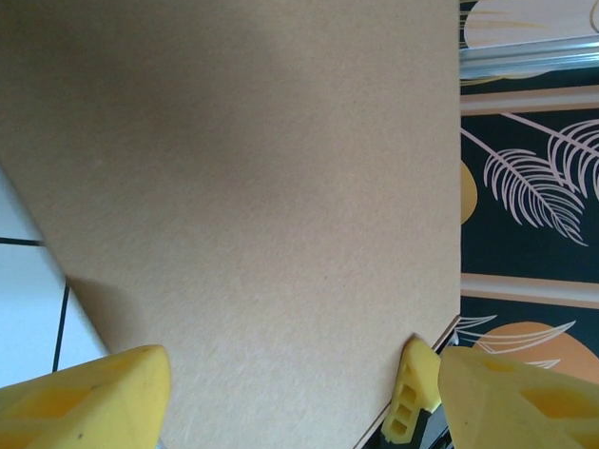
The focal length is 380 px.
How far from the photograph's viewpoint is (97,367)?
3.05 inches

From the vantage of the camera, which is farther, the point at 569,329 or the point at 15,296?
the point at 569,329

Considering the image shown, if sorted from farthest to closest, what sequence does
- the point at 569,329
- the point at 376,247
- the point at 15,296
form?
the point at 569,329 > the point at 15,296 > the point at 376,247

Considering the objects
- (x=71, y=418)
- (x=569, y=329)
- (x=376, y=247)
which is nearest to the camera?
(x=71, y=418)

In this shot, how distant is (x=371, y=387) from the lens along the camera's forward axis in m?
0.208

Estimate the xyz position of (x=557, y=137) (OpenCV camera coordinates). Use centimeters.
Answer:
(46.8, -15.8, 67.6)

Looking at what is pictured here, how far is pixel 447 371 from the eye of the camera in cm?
9.1

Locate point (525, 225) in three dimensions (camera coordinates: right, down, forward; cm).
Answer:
(40.9, 0.3, 67.7)

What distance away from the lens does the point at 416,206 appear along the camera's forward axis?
21.7 centimetres

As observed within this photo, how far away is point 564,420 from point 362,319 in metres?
0.133

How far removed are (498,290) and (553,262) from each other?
0.103 metres

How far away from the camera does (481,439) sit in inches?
2.92

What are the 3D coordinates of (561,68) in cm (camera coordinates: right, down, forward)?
(48.1, -28.7, 68.6)

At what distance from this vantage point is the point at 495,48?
70.0 centimetres

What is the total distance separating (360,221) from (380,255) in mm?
27

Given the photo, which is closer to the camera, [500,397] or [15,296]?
[500,397]

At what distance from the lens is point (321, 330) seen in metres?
0.170

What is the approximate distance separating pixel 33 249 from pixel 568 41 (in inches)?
33.20

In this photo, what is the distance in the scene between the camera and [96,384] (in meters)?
0.071

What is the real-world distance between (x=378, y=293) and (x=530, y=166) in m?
0.636

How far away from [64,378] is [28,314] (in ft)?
0.743

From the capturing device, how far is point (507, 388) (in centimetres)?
6.9

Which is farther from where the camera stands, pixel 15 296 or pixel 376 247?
pixel 15 296
